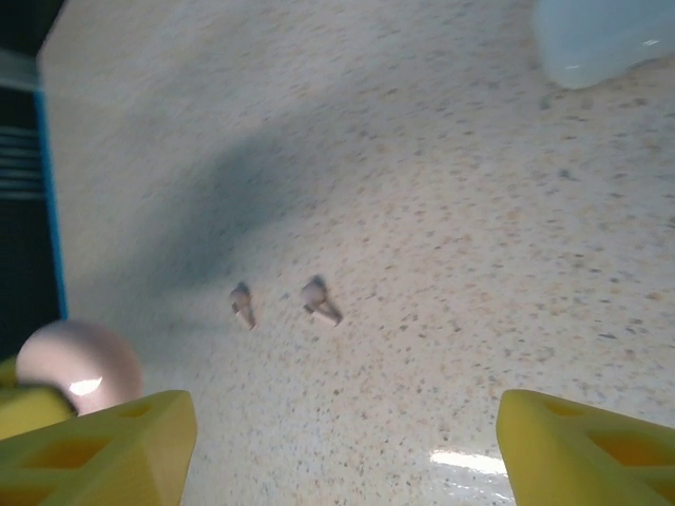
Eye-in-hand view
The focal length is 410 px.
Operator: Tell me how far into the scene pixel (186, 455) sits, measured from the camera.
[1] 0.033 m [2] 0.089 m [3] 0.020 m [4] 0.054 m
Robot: [2] 0.089 m
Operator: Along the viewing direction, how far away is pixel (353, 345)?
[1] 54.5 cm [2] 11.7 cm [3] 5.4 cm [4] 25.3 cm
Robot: [4] 25.3 cm
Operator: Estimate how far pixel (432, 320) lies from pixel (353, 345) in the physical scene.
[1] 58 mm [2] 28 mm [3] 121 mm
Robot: [1] 58 mm
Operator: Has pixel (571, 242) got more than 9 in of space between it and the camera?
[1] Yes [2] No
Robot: [2] No
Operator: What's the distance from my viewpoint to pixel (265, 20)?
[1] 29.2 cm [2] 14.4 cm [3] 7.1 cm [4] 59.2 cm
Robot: [1] 29.2 cm
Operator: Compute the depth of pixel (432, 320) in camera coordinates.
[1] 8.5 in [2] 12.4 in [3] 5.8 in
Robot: [1] 8.5 in
